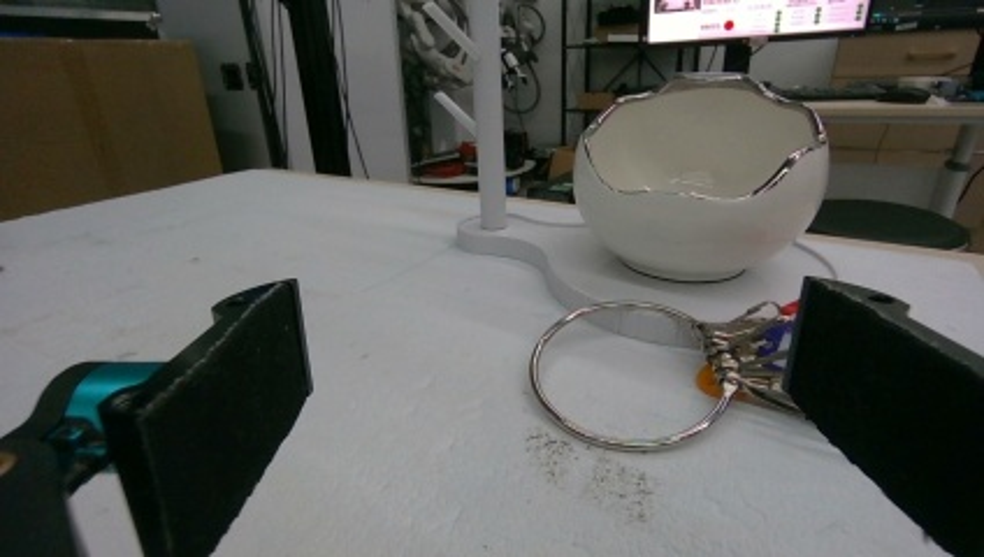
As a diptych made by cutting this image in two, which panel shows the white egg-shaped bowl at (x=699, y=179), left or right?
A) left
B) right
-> B
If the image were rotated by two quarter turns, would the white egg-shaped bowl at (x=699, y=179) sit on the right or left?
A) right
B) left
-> B
